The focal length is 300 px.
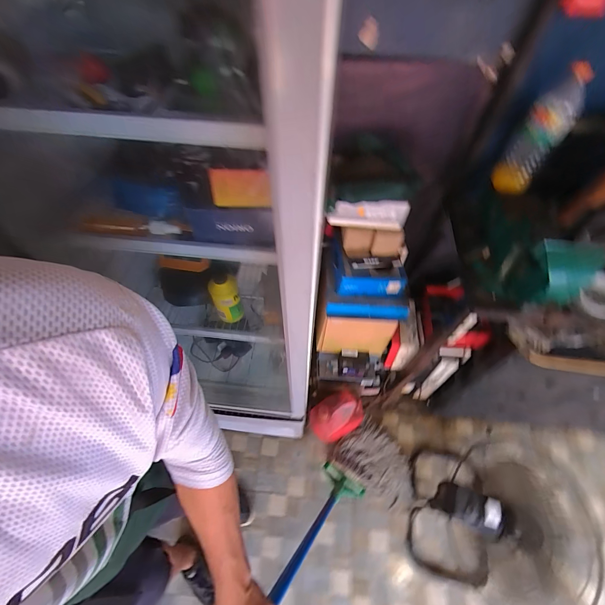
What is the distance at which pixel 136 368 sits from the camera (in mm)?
213

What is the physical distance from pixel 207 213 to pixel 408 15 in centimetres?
59.8

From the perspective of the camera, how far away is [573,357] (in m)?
0.734

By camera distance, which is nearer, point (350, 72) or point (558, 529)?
point (350, 72)

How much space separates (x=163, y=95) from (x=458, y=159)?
2.574 ft

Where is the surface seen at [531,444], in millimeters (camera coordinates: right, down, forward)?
(767, 474, 1007)

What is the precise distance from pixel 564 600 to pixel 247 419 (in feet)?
3.287

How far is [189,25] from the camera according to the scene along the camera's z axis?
1.582 feet

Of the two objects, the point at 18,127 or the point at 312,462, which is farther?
the point at 312,462

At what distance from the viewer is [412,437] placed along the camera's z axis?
4.355 ft

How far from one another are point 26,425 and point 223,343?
3.275 feet

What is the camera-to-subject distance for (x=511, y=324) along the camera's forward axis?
751 mm

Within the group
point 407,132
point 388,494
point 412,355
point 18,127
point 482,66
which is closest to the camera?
point 18,127

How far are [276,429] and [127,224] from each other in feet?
3.227

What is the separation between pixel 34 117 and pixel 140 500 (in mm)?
526

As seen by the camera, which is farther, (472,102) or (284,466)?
(284,466)

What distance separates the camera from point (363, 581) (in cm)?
106.1

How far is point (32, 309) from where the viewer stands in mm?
174

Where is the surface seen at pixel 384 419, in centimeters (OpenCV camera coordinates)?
(37.9, 54.0, 139.4)

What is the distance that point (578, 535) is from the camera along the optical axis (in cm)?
110.5

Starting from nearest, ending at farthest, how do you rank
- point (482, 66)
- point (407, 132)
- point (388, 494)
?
point (482, 66) → point (407, 132) → point (388, 494)

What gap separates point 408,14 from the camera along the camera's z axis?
2.034ft

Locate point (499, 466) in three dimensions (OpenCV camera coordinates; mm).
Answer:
(664, 552, 1014)
